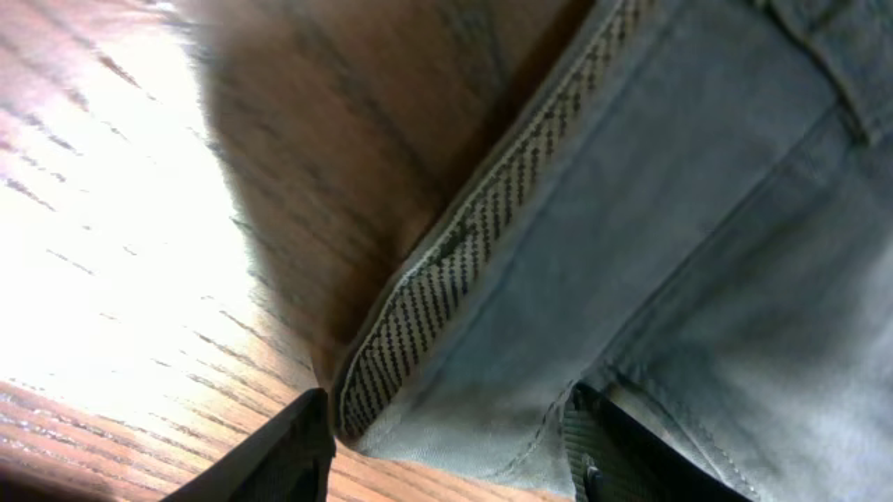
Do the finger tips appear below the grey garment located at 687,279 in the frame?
yes

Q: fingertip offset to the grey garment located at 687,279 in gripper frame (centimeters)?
right: 4.9, up: 2.7, forward: 0.9

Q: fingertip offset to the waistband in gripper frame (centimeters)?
right: 6.0, up: 7.3, forward: 0.5

